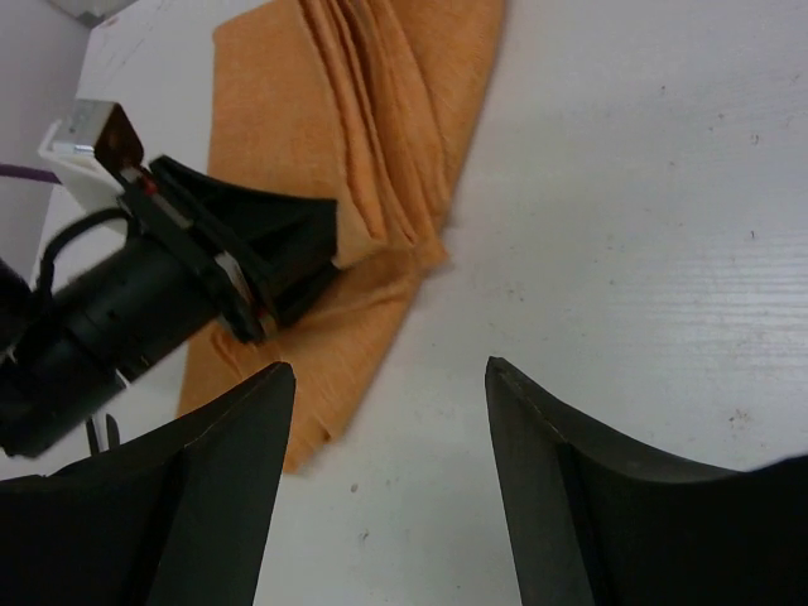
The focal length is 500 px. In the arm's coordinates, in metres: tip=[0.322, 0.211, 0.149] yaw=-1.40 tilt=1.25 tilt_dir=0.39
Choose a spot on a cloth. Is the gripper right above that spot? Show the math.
Cloth: at (349, 100)
Where the gripper would land: (528, 407)
Offset right in the image ≈ -0.089 m
Offset up in the image ≈ 0.198 m
Image right, in the arm's axes = (cos(yaw), sin(yaw)) = (cos(-1.40), sin(-1.40)) = (0.170, -0.985)
Image up, in the arm's axes = (-sin(yaw), cos(yaw)) = (0.985, 0.170)
Move = offset right · image right + offset up · image up = -0.089 · (0.170, -0.985) + 0.198 · (0.985, 0.170) = (0.180, 0.121) m
Goal = tip + move = (0.322, 0.211) + (0.180, 0.121) = (0.502, 0.332) m
Distance to move = √(0.180² + 0.121²) = 0.217 m
Lined up (within 0.02 m)? 0.217 ≥ 0.02, so no
